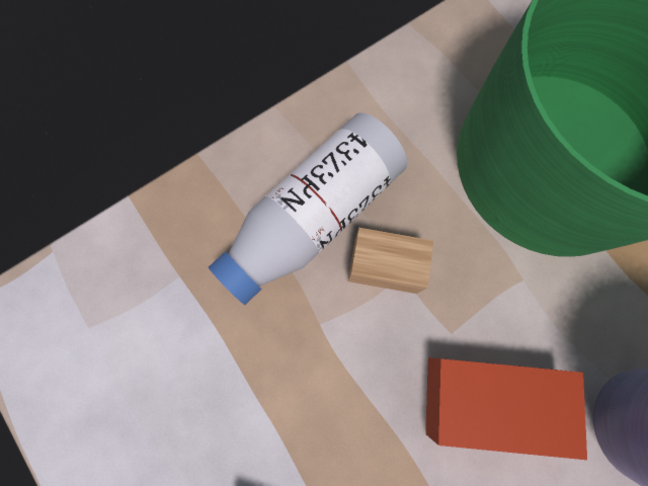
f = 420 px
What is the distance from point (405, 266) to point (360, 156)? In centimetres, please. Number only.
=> 6.6
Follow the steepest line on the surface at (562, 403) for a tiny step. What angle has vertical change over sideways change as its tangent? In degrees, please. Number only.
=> 0
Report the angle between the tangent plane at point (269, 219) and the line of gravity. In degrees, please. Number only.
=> 76
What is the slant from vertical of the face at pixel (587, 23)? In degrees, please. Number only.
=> 2
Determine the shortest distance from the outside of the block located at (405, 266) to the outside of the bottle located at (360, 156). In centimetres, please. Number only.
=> 0.7
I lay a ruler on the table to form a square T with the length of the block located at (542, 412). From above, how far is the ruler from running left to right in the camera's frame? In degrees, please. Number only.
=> 87
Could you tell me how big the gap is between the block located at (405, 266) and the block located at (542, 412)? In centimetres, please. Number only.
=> 3.8
